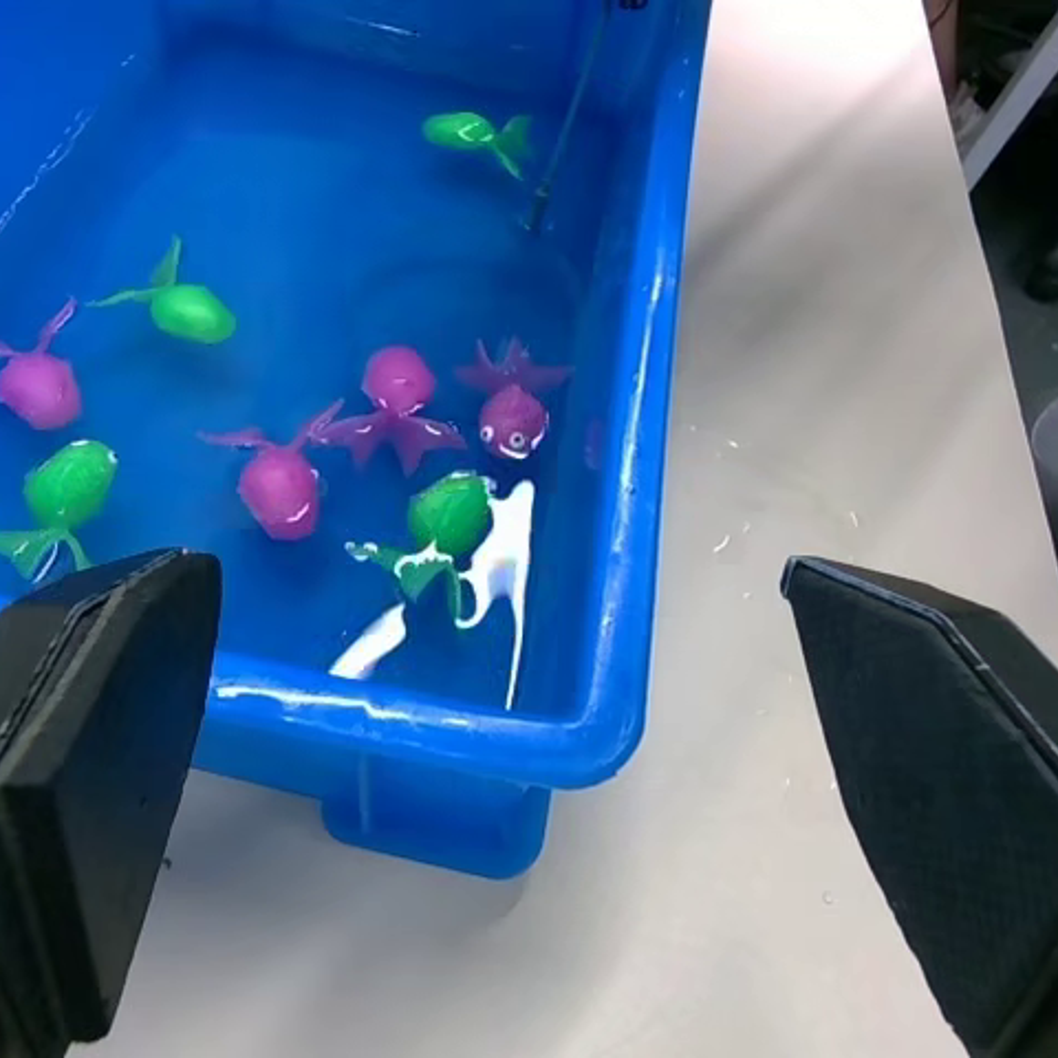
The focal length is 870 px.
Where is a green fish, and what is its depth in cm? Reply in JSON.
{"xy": [69, 490], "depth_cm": 19.1}
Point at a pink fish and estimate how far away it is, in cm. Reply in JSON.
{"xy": [34, 384], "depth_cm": 20.4}
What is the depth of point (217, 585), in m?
0.098
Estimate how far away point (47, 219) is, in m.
0.238
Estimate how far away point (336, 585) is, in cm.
19.9
